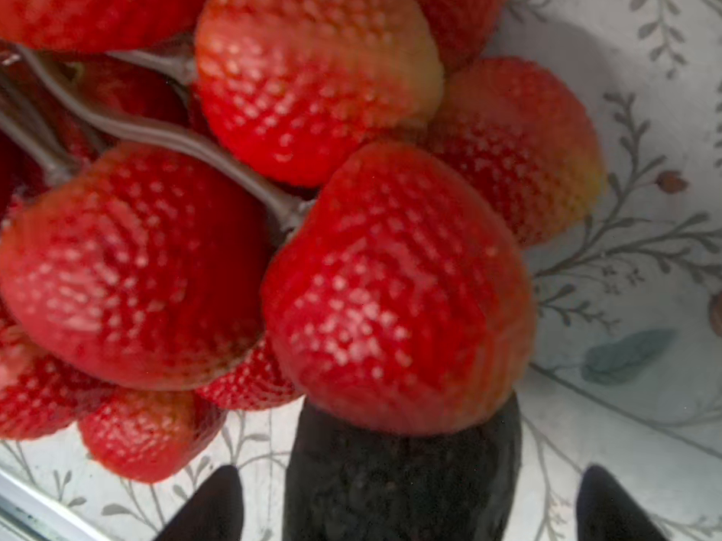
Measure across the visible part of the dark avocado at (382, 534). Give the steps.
True size ≈ 4.1 cm
Endpoints: (284, 534), (502, 534)
Apparent size = 502 − 284 = 218 px
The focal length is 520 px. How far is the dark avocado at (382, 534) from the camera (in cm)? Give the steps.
Depth = focal length × true size / apparent size = 520 × 4.1 / 218 = 9.8 cm
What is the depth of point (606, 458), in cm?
13.1
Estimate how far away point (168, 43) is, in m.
0.072
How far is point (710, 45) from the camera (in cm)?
11.4
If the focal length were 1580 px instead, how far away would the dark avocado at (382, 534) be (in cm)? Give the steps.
Depth = focal length × true size / apparent size = 1580 × 4.1 / 218 = 29.7 cm
